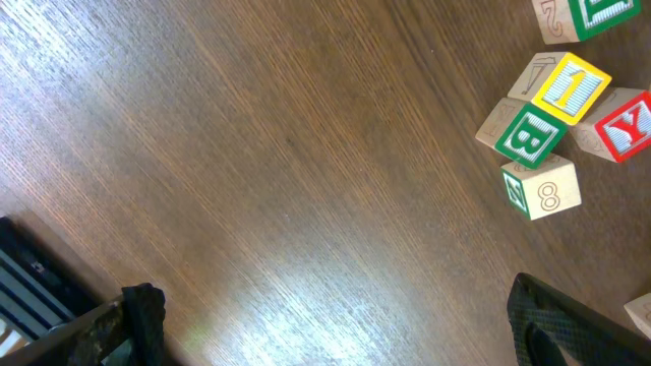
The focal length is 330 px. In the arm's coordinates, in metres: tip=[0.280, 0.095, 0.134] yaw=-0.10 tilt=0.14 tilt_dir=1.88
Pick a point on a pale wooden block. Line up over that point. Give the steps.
Pale wooden block: pixel (510, 107)
Where the gripper would land: (336, 165)
Error right in the image: about 0.103 m
Error up in the image: about 0.044 m
Image right, in the arm's axes = (cos(yaw), sin(yaw)) = (cos(-0.10), sin(-0.10)) = (0.995, -0.100)
Image up, in the arm's axes = (-sin(yaw), cos(yaw)) = (0.100, 0.995)
Move = error right * image right + error up * image up = 0.103 * (0.995, -0.100) + 0.044 * (0.100, 0.995) = (0.107, 0.033) m
Target = tip + move = (0.280, 0.095) + (0.107, 0.033) = (0.387, 0.128) m
Length of the move = sqrt(0.107^2 + 0.033^2) = 0.112 m
Lined up to begin with (within 0.02 m)? 0.112 >= 0.02, so no
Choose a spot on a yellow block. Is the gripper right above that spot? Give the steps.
Yellow block: pixel (577, 81)
Where the gripper would land: (336, 165)
Error right in the image: about 0.130 m
Error up in the image: about 0.059 m
Image right, in the arm's axes = (cos(yaw), sin(yaw)) = (cos(-0.10), sin(-0.10)) = (0.995, -0.100)
Image up, in the arm's axes = (-sin(yaw), cos(yaw)) = (0.100, 0.995)
Move = error right * image right + error up * image up = 0.130 * (0.995, -0.100) + 0.059 * (0.100, 0.995) = (0.135, 0.046) m
Target = tip + move = (0.280, 0.095) + (0.135, 0.046) = (0.415, 0.141) m
Length of the move = sqrt(0.135^2 + 0.046^2) = 0.143 m
Lined up (within 0.02 m)? 0.143 >= 0.02, so no
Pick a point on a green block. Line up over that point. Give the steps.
Green block: pixel (534, 132)
Where the gripper would land: (336, 165)
Error right in the image: about 0.113 m
Error up in the image: about 0.031 m
Image right, in the arm's axes = (cos(yaw), sin(yaw)) = (cos(-0.10), sin(-0.10)) = (0.995, -0.100)
Image up, in the arm's axes = (-sin(yaw), cos(yaw)) = (0.100, 0.995)
Move = error right * image right + error up * image up = 0.113 * (0.995, -0.100) + 0.031 * (0.100, 0.995) = (0.116, 0.020) m
Target = tip + move = (0.280, 0.095) + (0.116, 0.020) = (0.396, 0.115) m
Length of the move = sqrt(0.116^2 + 0.020^2) = 0.118 m
Lined up to begin with (within 0.02 m)? 0.118 >= 0.02, so no
